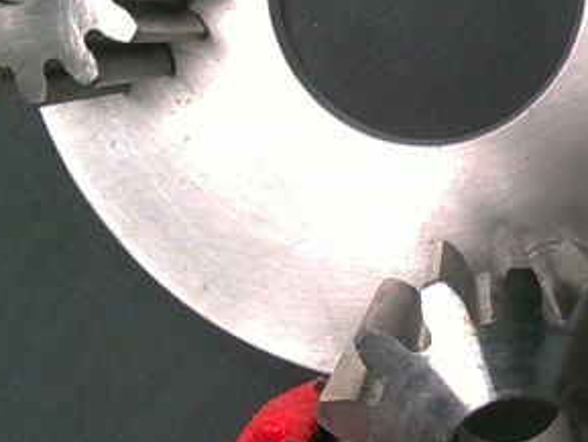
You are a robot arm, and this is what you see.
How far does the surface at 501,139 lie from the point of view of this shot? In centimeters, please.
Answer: about 12.5 cm
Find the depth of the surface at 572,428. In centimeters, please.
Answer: about 7.7 cm
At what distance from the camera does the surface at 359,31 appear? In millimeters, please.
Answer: about 132 mm
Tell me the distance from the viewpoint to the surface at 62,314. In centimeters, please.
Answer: about 15.9 cm
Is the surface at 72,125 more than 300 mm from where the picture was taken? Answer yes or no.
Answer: no
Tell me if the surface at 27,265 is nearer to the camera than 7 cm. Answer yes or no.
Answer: no
